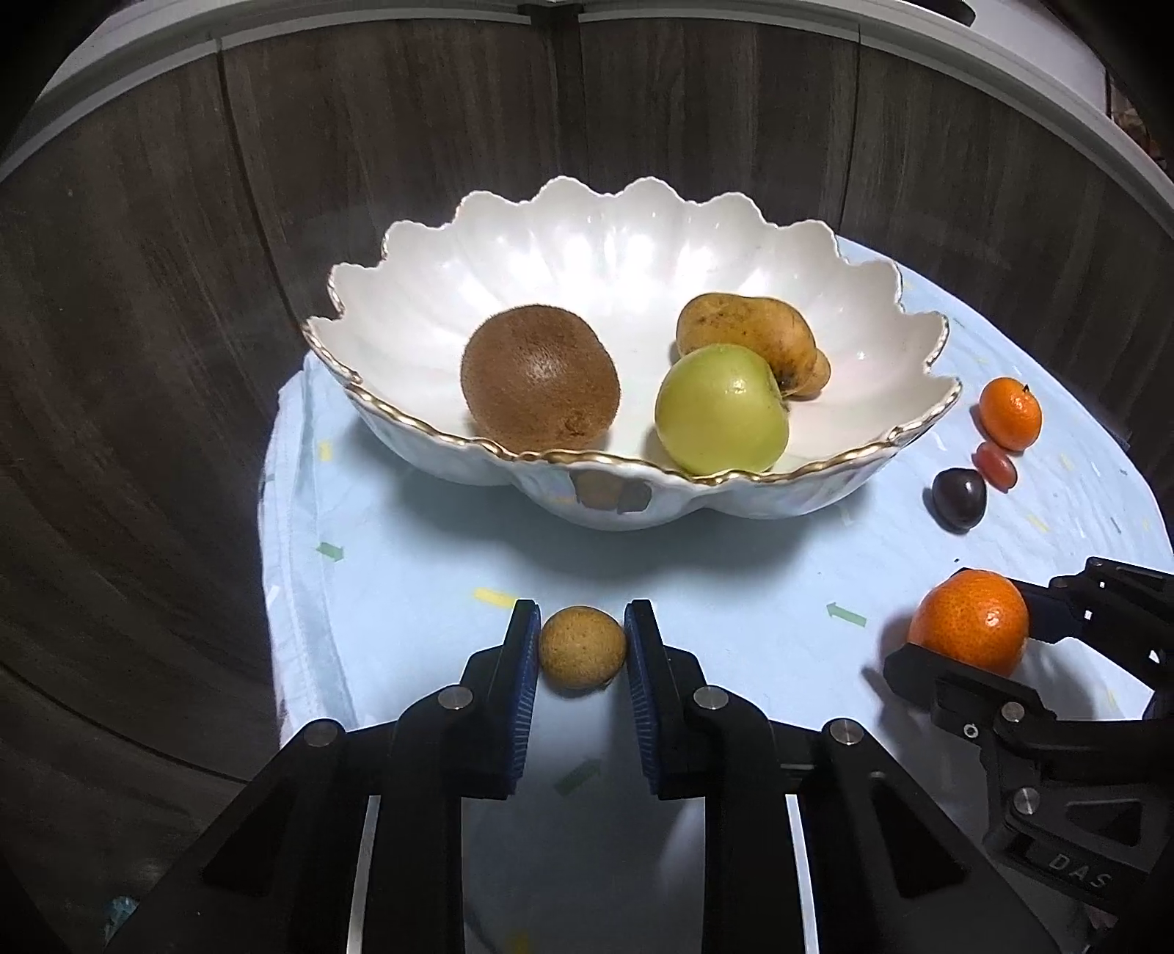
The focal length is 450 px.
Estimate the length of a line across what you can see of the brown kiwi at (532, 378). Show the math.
Physical size ≈ 5.4 cm
Endpoints: (461, 382), (616, 374)
Size in the image = √((616 − 461)² + (382 − 374)²) = 155 px
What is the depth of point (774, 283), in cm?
24.2
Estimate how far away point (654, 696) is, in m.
0.08
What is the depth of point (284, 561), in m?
0.15
